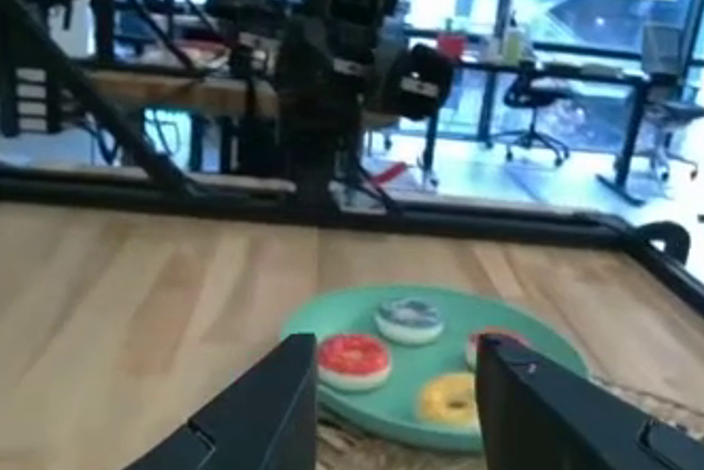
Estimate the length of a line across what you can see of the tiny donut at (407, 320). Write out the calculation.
Physical size ≈ 4.9 cm
Opposite edges: (375, 322), (443, 322)
Size in the image = 443 − 375 = 68 px
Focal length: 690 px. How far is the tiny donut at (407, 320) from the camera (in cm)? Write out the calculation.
Distance = focal length × physical size / size in the image = 690 × 4.9 / 68 = 49.7 cm
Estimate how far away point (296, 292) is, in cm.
59.6
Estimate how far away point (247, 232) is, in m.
0.719
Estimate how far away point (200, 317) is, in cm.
52.9
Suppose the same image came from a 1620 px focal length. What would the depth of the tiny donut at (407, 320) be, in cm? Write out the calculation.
Distance = focal length × physical size / size in the image = 1620 × 4.9 / 68 = 116.7 cm
